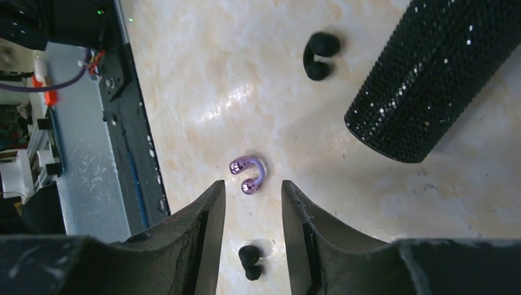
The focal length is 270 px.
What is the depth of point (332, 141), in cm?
16.0
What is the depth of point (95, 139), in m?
0.447
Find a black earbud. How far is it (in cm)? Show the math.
Pixel: (322, 46)
Endpoints: (310, 78), (328, 34)
Span in the image = sqrt((328 - 310)^2 + (78 - 34)^2) = 48 px
Real span: about 2.5 cm
Depth = focal length * real span / span in the image = 270 * 2.5 / 48 = 14.1 cm
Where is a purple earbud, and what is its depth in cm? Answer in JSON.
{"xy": [250, 185], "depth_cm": 20.2}
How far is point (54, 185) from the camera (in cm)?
77.5
